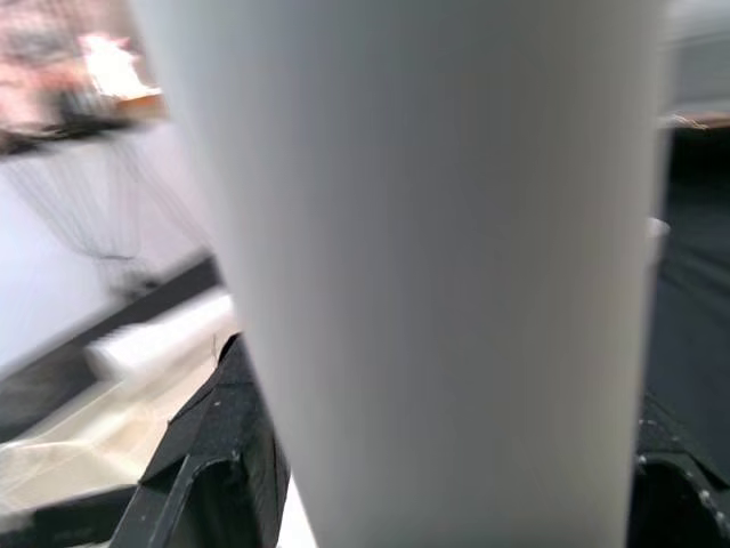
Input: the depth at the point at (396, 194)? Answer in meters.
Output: I'd say 0.044 m.
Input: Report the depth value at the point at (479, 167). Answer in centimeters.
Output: About 4.2 cm from the camera.
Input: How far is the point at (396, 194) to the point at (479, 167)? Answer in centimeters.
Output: 0.8 cm
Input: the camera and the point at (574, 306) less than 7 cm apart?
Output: Yes
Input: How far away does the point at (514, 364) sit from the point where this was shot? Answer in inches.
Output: 2.0 in, roughly.
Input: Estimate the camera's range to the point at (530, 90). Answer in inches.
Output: Estimated at 1.6 in.
